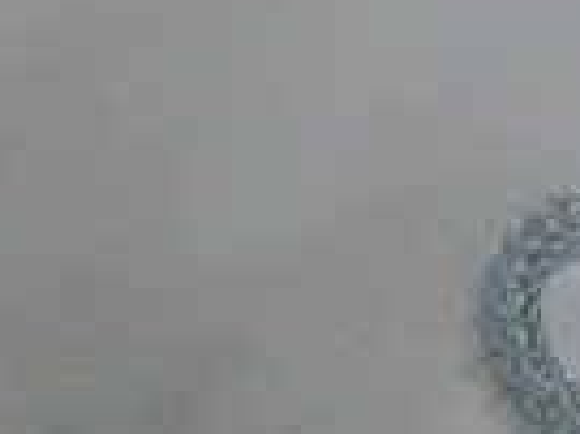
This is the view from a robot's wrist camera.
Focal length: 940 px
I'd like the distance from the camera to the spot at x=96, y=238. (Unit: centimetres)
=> 15.8 centimetres
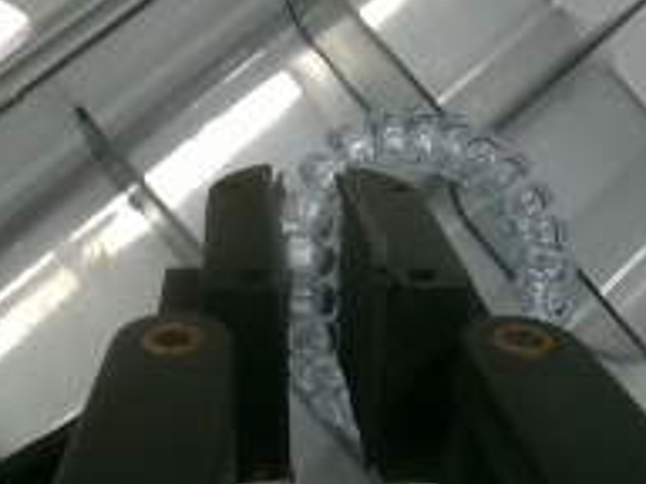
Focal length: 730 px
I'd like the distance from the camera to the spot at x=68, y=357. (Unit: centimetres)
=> 15.7 centimetres
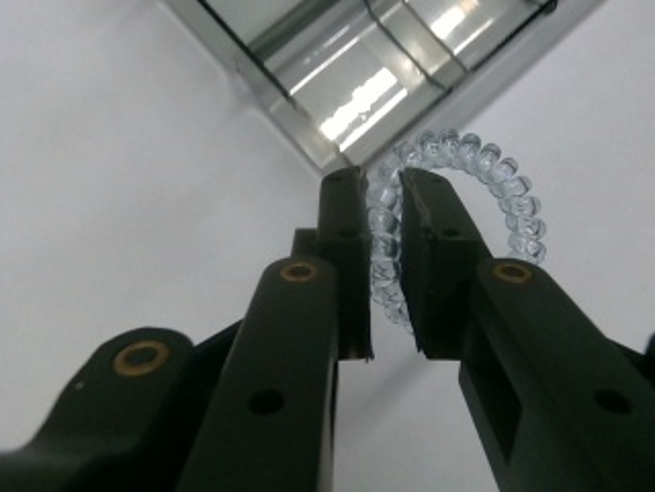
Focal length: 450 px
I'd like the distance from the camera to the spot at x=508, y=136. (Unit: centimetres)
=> 18.6 centimetres
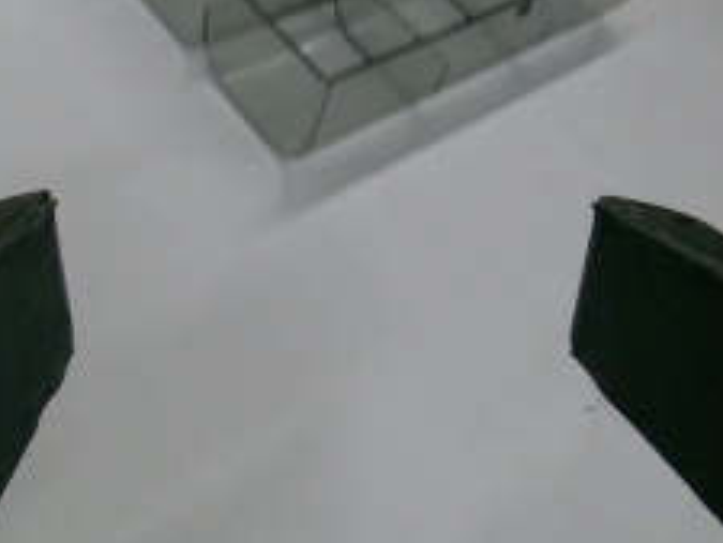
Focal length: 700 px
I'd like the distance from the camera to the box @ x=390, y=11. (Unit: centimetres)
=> 30.0 centimetres
